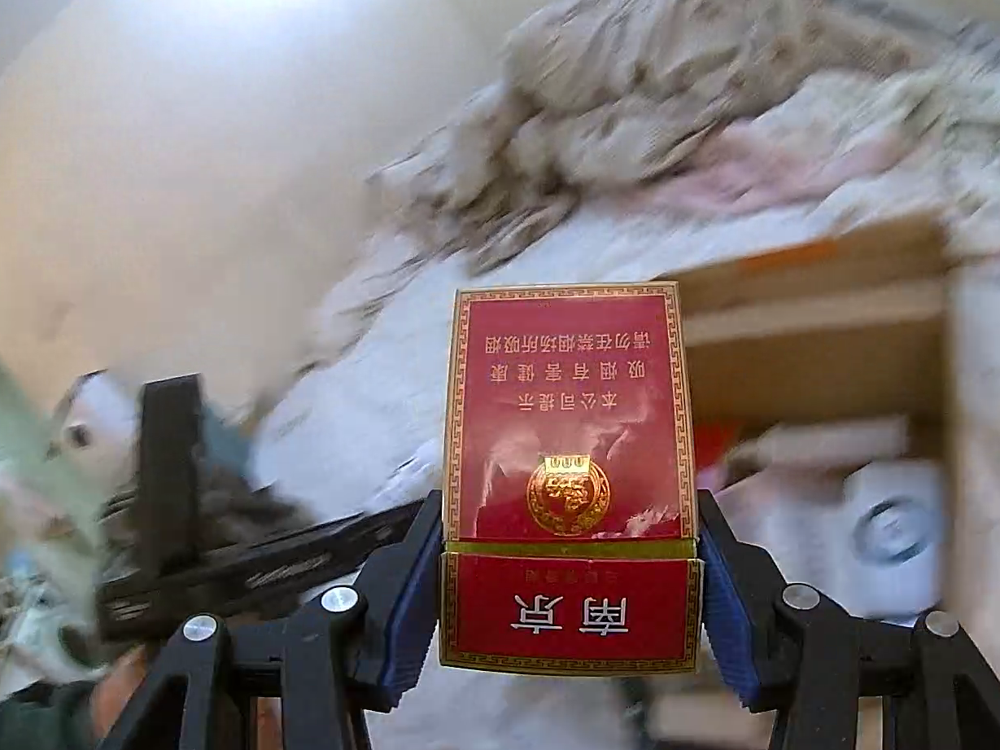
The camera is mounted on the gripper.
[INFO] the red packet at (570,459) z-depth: 10.0 centimeters.
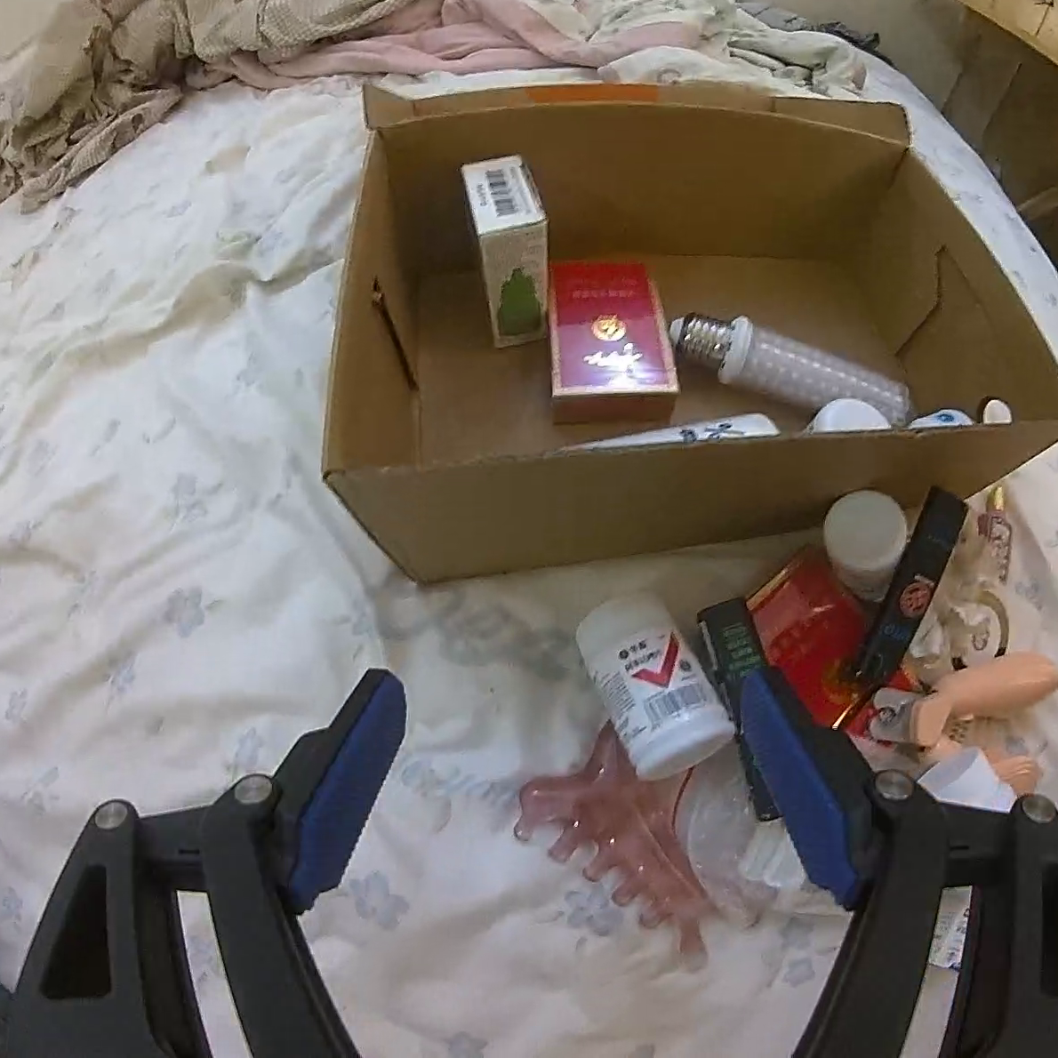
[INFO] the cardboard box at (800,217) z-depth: 25.3 centimeters.
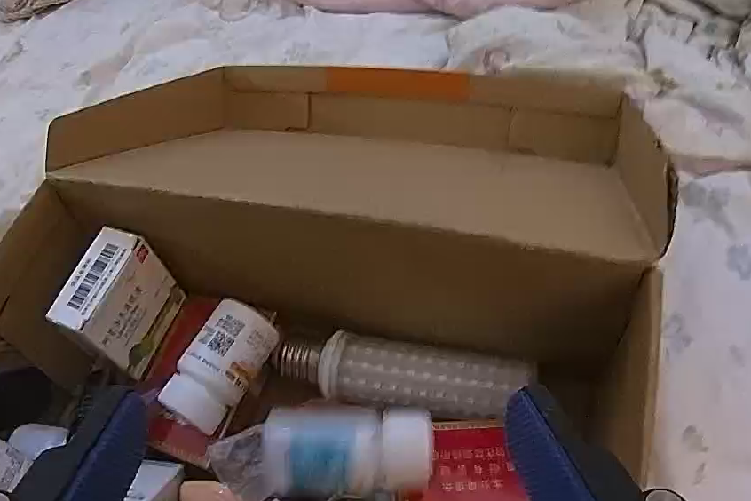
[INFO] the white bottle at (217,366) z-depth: 23.6 centimeters.
